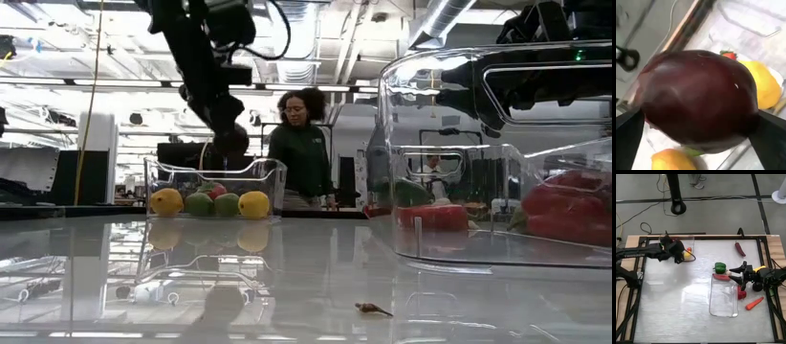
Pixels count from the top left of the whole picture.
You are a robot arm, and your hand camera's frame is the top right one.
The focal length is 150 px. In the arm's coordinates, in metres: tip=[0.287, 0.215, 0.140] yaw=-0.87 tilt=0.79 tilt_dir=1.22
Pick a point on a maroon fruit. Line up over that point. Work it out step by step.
Maroon fruit: at (699, 96)
Spot straight below the gripper: (693, 113)
Error right in the image ≈ 0.016 m
Error up in the image ≈ 0.003 m
Image right, in the arm's axes = (cos(yaw), sin(yaw)) = (cos(-0.87), sin(-0.87)) = (0.645, -0.764)
Image up, in the arm's axes = (-sin(yaw), cos(yaw)) = (0.764, 0.645)
Move = error right · image right + error up · image up = 0.016 · (0.645, -0.764) + 0.003 · (0.764, 0.645) = (0.013, -0.010) m
Target = tip + move = (0.287, 0.215) + (0.013, -0.010) = (0.300, 0.205) m
Distance to move = √(0.013² + (-0.010)²) = 0.016 m
Lined up before the move (within 0.02 m)? 0.016 < 0.02, so yes
